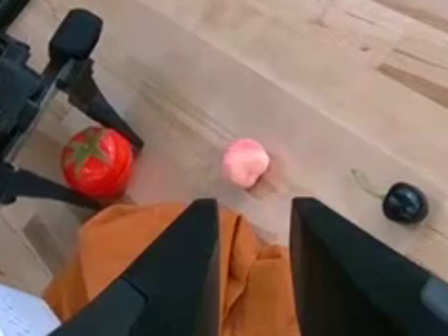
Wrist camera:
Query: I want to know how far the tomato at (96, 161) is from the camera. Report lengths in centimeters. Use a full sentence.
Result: The distance from the camera to the tomato at (96, 161) is 46.7 cm.
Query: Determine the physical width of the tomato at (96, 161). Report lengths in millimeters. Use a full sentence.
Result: For the tomato at (96, 161), the width is 55 mm.
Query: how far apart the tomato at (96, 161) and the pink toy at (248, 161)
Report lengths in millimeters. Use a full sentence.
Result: From the tomato at (96, 161) to the pink toy at (248, 161) it is 122 mm.
